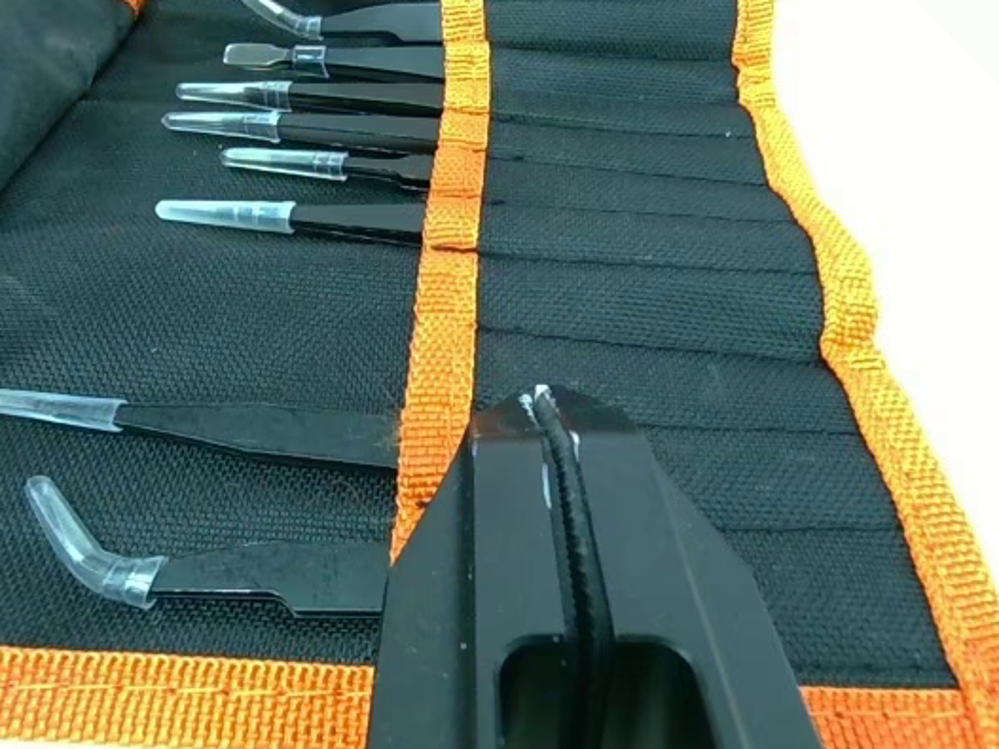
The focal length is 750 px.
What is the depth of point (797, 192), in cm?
14.2
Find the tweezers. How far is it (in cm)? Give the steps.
Position in the image: (385, 65)
Edge pixels: (224, 61), (442, 63)
Apparent size = √((442 - 224)² + (63 - 61)²) = 218 px
Real size ≈ 5.2 cm
Depth = focal length · real size / apparent size = 750 · 5.2 / 218 = 17.9 cm
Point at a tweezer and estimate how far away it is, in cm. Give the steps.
Position in the image: (344, 131)
Edge pixels: (163, 119), (436, 136)
Apparent size = √((436 - 163)² + (136 - 119)²) = 274 px
Real size ≈ 5.9 cm
Depth = focal length · real size / apparent size = 750 · 5.9 / 274 = 16.1 cm
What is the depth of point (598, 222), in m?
0.138
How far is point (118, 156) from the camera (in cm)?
15.4
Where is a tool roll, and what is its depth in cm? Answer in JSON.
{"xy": [613, 251], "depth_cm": 13.2}
